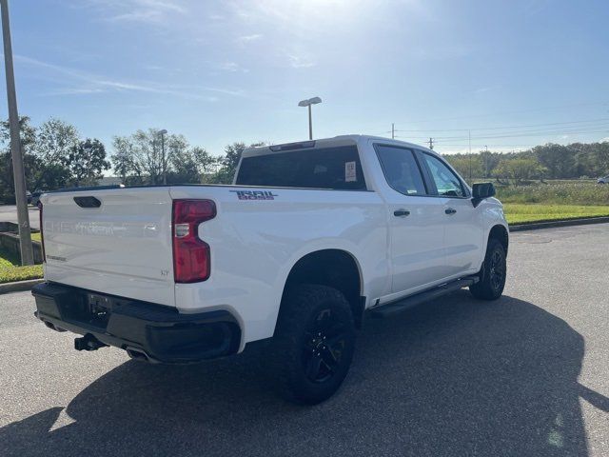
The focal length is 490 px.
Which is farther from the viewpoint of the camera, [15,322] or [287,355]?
[15,322]

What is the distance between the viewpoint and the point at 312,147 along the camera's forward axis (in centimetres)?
468

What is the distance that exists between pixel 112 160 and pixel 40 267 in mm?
59997

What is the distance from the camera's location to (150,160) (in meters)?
52.8

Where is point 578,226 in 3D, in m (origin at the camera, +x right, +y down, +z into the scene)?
(9.27, -0.08, 16.64)

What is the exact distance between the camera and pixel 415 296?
4637 millimetres

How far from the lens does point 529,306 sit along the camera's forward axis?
6.02 metres

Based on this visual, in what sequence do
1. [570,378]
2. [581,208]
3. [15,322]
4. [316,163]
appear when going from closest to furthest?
[570,378]
[316,163]
[15,322]
[581,208]

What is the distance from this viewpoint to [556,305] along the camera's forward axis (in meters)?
6.01

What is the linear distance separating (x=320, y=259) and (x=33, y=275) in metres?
5.94

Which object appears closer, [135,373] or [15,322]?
[135,373]

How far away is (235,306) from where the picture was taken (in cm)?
288

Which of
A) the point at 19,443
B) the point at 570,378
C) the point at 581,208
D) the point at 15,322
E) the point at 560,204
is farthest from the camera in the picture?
the point at 560,204

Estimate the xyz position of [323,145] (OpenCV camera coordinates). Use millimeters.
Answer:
(173, -777, 4586)

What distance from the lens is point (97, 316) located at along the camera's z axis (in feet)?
11.0

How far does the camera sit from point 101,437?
9.91ft

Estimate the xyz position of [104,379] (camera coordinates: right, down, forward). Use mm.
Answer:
(-1603, 1207, 3932)

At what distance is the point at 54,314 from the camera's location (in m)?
3.43

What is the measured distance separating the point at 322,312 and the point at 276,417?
0.75 meters

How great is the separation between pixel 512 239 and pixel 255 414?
11200mm

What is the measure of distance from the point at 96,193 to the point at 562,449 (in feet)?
10.5

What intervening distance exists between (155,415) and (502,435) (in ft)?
7.31
